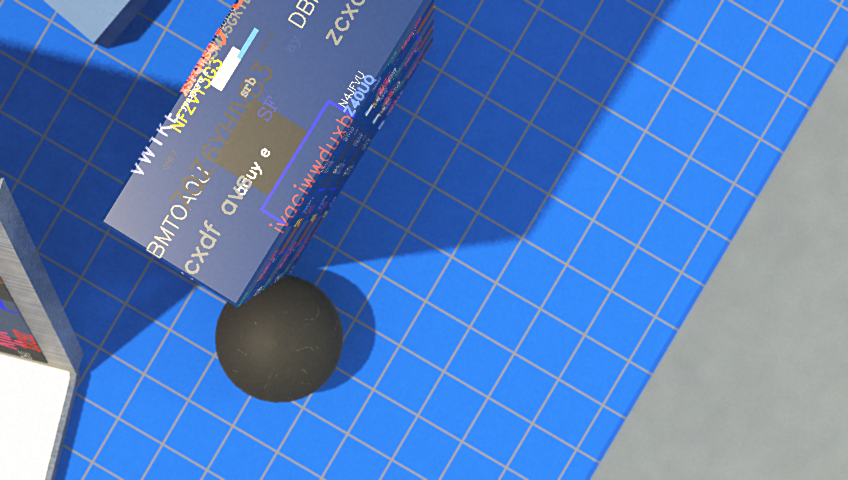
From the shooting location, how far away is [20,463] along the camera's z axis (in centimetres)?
67.3

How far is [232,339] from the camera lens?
646 mm

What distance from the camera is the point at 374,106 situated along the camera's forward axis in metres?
0.552

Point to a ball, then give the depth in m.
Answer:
[280, 341], 0.640 m

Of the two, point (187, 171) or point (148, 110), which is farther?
point (148, 110)

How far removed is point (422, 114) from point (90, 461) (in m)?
0.167

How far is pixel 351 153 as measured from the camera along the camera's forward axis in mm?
589

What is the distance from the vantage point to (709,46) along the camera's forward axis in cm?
68.0

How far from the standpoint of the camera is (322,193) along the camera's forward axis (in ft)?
1.848

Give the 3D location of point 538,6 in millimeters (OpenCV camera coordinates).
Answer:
(40, -81, 680)

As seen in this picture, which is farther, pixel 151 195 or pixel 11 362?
pixel 11 362

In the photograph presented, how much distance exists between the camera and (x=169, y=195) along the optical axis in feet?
1.603

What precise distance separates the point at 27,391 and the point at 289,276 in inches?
3.93

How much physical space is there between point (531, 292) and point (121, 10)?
17.0cm

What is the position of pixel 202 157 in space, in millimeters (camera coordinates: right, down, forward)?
(-55, -21, 488)

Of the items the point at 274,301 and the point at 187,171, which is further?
the point at 274,301

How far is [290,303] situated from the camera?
25.39 inches
